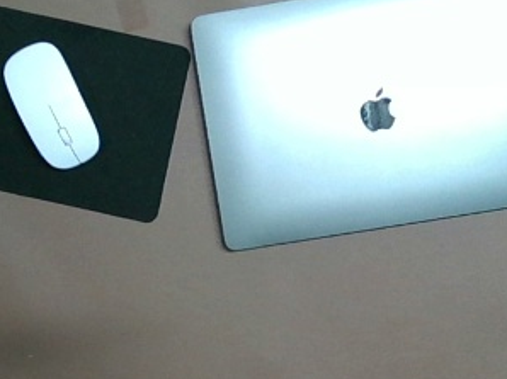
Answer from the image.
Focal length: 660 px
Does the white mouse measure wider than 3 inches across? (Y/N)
N.
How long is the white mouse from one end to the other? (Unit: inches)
About 4.4 inches.
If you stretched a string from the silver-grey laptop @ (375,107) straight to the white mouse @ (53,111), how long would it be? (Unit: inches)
Straight line: 11.2 inches.
